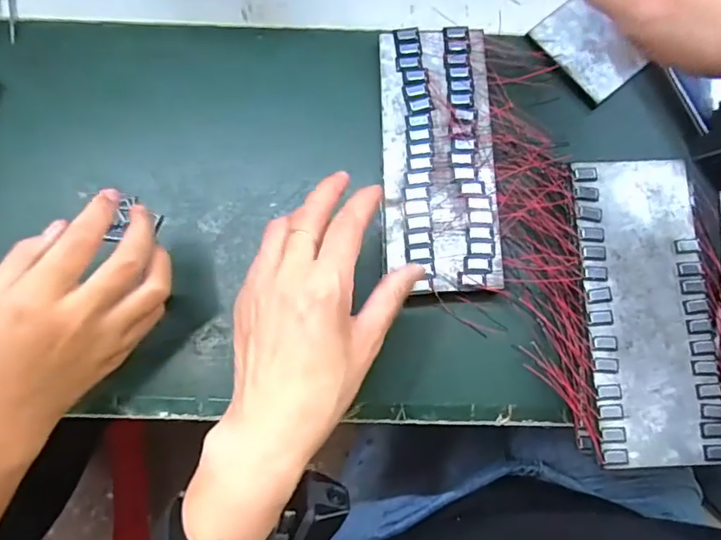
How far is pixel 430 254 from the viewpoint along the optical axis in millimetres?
360

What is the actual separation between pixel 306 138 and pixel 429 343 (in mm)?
180

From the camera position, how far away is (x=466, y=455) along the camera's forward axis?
0.511 metres

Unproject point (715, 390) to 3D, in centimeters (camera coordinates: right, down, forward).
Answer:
(22.6, 7.7, 31.5)

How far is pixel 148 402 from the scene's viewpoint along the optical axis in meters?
0.375

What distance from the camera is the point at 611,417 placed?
1.047 ft

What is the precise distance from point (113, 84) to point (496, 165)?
0.303m

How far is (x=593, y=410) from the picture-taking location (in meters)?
0.320

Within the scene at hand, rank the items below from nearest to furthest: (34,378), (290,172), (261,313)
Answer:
(261,313)
(34,378)
(290,172)

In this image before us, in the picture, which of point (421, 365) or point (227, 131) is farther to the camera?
point (227, 131)

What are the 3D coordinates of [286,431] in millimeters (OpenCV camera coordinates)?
(-36, 80, 264)

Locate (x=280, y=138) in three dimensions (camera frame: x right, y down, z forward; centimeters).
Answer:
(-6.0, -10.1, 40.0)

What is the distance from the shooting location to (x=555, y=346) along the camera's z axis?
341 millimetres

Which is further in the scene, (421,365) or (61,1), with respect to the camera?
(61,1)

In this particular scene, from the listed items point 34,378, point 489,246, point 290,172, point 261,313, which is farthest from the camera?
point 290,172

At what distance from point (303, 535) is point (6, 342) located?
19.3cm

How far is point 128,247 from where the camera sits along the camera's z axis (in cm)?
32.1

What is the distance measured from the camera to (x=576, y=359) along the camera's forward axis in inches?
13.18

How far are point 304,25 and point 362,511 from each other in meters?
0.434

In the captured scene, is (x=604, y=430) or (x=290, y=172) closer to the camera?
(x=604, y=430)

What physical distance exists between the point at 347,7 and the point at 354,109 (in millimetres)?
94

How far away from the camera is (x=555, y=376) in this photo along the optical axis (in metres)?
0.335

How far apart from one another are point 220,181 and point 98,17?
6.85 inches
